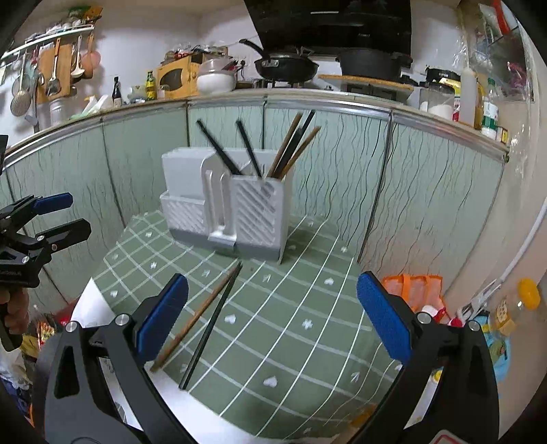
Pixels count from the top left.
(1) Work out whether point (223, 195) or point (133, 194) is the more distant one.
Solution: point (133, 194)
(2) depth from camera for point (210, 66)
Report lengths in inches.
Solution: 29.3 in
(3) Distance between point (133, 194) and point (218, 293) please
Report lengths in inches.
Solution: 29.2 in
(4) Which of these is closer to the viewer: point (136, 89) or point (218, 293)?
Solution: point (218, 293)
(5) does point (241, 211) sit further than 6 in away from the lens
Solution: yes
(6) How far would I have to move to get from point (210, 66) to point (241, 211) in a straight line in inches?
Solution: 32.6 in
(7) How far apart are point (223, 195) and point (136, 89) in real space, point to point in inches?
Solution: 52.1 in
